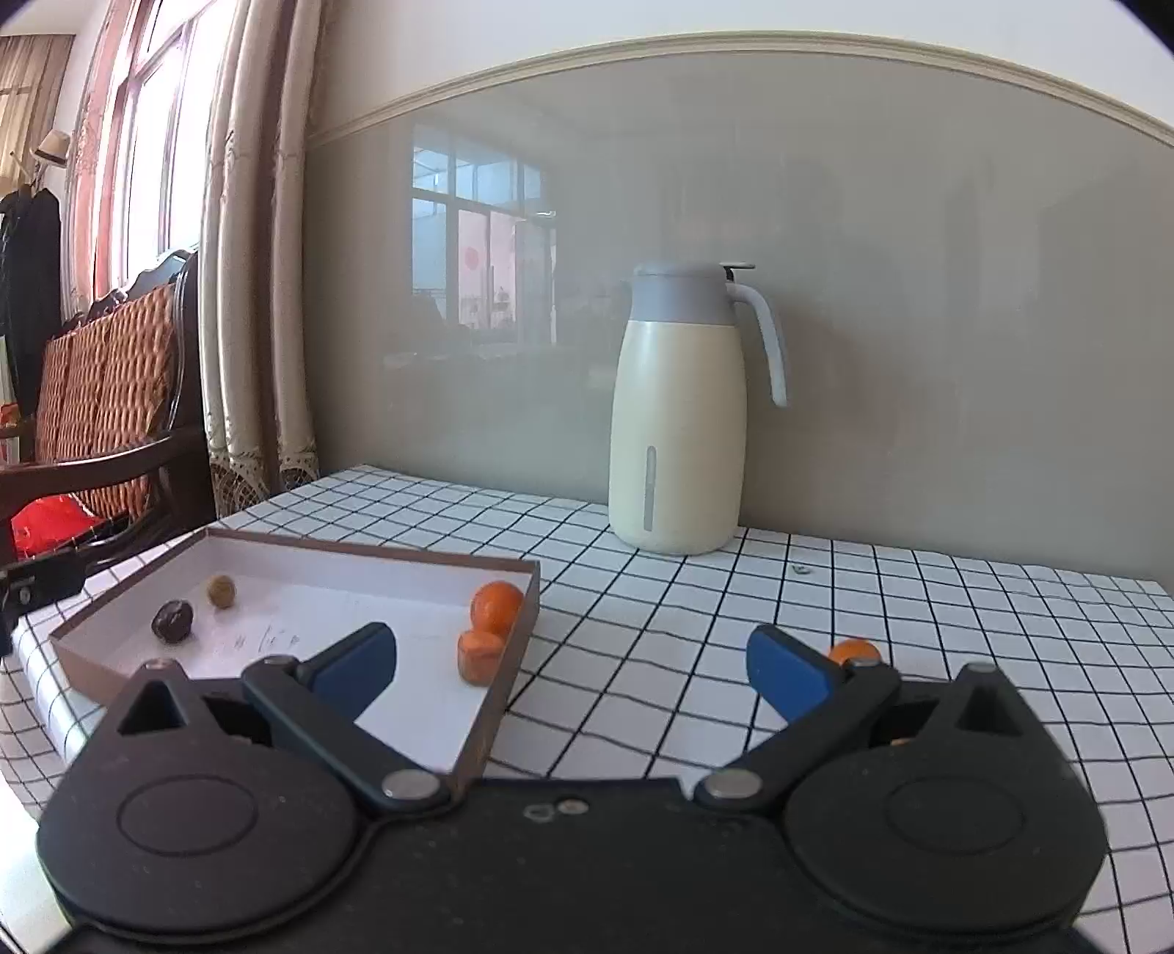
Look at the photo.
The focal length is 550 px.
Query: Quick one: depth of the box, in mm? Just the number.
Result: 425
Query: To grasp the brownish fruit @ (478, 647), what opening width is needed, in mm? Just the number.
Result: 27
Query: How far apart, point to point, are the box @ (303, 594) and the brownish fruit @ (478, 647), in mm? Just the number.
Result: 198
Query: What's the camera's distance to the brownish fruit @ (478, 647), in mm? Just the number.
Result: 328
